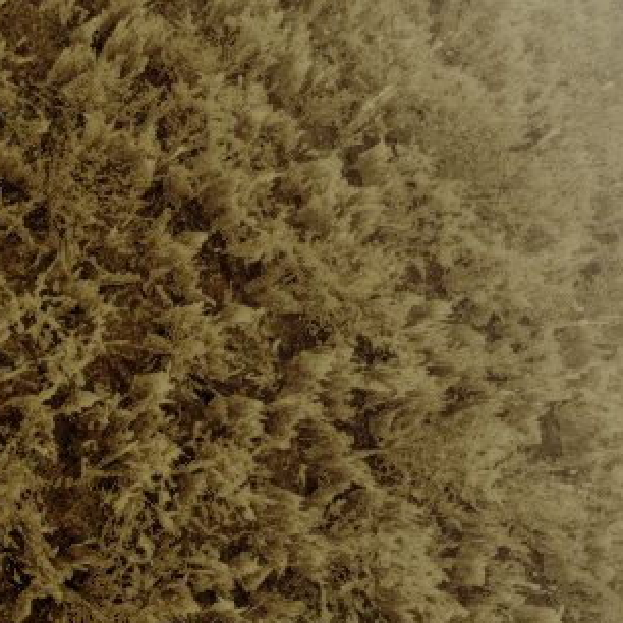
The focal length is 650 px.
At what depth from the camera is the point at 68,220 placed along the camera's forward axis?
2.80 metres

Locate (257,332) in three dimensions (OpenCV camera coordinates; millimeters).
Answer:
(-322, 96, 3692)

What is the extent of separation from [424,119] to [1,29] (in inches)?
113

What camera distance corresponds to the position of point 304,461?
12.5 feet

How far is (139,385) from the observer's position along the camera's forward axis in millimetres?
3154

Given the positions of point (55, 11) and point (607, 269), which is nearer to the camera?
point (55, 11)

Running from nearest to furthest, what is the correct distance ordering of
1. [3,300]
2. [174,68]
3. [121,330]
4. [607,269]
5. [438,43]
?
1. [3,300]
2. [121,330]
3. [174,68]
4. [438,43]
5. [607,269]

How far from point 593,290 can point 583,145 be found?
1.19 m

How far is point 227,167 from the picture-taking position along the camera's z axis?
3.39 metres

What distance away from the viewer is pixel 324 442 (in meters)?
3.67

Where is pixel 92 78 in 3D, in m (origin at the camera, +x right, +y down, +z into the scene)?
(-1.14, -1.21, 3.13)

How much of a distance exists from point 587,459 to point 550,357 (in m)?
0.75

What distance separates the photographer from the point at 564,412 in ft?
16.7

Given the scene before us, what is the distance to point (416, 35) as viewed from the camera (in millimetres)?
4631

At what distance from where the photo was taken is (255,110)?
3594 mm

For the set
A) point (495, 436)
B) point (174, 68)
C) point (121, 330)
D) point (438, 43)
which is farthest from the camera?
point (438, 43)

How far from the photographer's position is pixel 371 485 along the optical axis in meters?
3.62

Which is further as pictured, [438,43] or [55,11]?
[438,43]

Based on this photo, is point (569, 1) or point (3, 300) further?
point (569, 1)

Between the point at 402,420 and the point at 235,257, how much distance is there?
1.34 m

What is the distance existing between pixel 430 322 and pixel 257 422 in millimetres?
1317

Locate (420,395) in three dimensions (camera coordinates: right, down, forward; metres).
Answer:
(0.60, 0.45, 4.03)

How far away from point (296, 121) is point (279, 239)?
1.00m
